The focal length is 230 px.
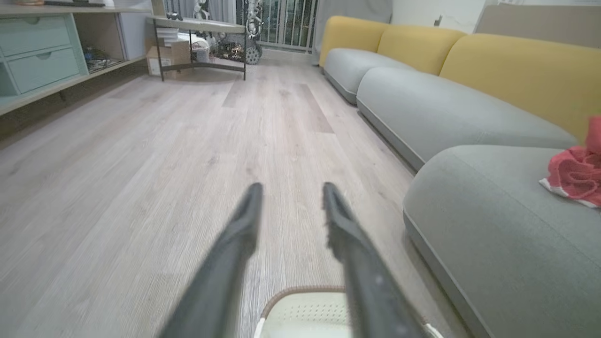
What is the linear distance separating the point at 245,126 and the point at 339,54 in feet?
4.672

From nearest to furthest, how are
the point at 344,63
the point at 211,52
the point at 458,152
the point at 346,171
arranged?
1. the point at 458,152
2. the point at 346,171
3. the point at 344,63
4. the point at 211,52

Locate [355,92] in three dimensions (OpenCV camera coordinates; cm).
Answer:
(45.0, -54.8, 182.4)

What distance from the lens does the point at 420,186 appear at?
633 millimetres

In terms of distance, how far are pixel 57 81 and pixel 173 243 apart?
3.821ft

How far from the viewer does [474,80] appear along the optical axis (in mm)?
1407

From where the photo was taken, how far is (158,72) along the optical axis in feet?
6.325

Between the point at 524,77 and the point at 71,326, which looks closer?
the point at 71,326

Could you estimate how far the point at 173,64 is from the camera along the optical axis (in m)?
1.872

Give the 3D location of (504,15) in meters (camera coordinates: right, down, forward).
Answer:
(1.431, -1.012, 1.507)

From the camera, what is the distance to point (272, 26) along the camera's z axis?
11.109ft

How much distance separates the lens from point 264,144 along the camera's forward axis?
1.178m

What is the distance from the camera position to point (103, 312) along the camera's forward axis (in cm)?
47.0

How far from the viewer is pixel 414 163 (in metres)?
1.070

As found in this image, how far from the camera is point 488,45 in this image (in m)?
1.342

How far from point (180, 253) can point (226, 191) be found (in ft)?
0.896

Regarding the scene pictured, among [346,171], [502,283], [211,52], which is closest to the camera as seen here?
[502,283]

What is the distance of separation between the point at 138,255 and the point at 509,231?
0.841m

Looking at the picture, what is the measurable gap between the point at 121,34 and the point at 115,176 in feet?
4.170

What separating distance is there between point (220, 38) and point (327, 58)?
1.399m

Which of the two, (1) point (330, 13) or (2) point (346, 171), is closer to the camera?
(2) point (346, 171)

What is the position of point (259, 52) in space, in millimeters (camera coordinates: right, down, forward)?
(-519, -1435, 3020)

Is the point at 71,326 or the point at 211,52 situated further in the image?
the point at 211,52
